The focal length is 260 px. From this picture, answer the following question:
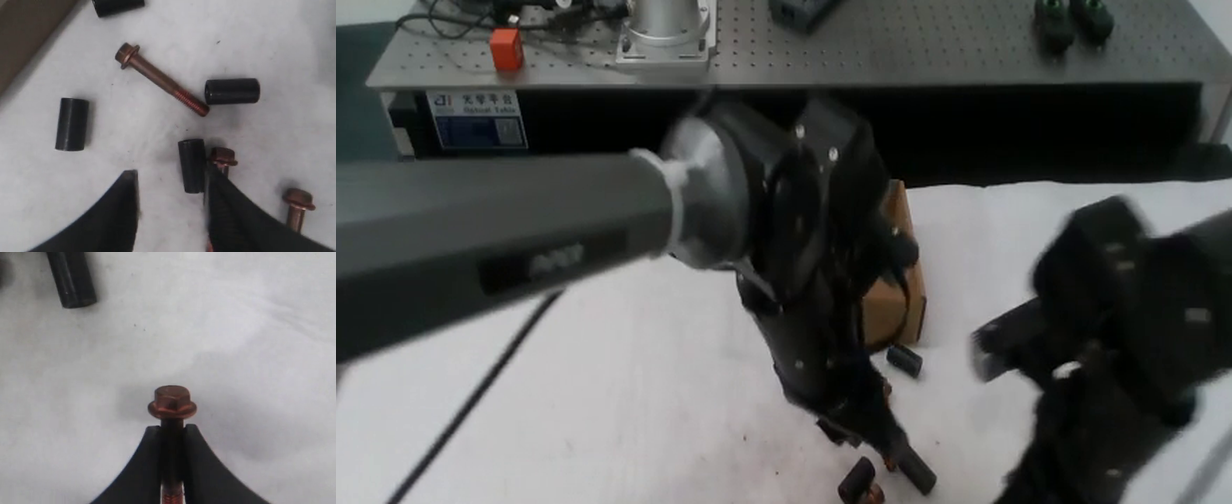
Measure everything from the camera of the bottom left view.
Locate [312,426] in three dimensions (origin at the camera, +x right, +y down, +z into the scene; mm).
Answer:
(90, 38, 166)

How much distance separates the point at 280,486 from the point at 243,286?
0.13m

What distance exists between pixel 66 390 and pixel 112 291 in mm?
64

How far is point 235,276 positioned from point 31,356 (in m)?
0.12

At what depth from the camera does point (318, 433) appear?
0.17 m

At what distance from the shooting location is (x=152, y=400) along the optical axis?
0.518 feet

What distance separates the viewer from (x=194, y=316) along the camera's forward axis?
0.489 feet

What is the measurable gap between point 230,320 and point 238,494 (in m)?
0.10

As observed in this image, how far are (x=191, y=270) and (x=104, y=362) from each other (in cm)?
7.2

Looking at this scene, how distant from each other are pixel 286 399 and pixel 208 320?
0.07 metres

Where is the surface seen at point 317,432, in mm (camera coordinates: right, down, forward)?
(94, 42, 167)

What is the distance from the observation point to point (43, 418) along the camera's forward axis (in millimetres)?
157

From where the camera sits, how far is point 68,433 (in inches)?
6.29

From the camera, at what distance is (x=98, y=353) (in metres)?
0.15

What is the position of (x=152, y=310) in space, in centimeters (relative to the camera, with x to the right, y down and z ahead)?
(-1.0, -3.2, 14.7)

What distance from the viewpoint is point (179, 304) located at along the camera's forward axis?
0.15m

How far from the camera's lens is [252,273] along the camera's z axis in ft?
0.48

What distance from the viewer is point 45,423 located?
15.8 centimetres
